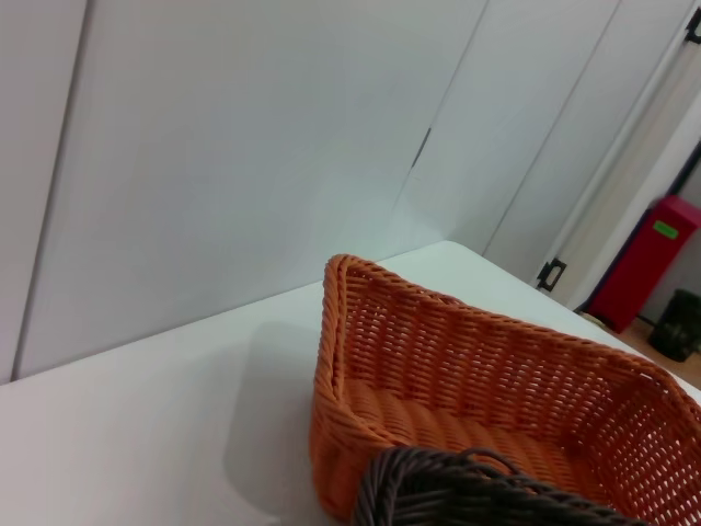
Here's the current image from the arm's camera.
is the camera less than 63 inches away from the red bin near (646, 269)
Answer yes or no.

No

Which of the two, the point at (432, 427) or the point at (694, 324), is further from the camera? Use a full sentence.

Comparing the point at (432, 427) with the point at (694, 324), the object at greater depth is the point at (694, 324).

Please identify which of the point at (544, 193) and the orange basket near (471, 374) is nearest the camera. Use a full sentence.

Looking at the point at (544, 193) and the orange basket near (471, 374), what sits nearer the lens is the orange basket near (471, 374).

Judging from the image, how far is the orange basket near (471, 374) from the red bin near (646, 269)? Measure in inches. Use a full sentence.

The vector from the orange basket near (471, 374) to the red bin near (646, 269) has a length of 89.8 inches.

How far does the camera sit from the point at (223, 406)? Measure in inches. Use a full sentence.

The point at (223, 406) sits 17.9 inches from the camera.

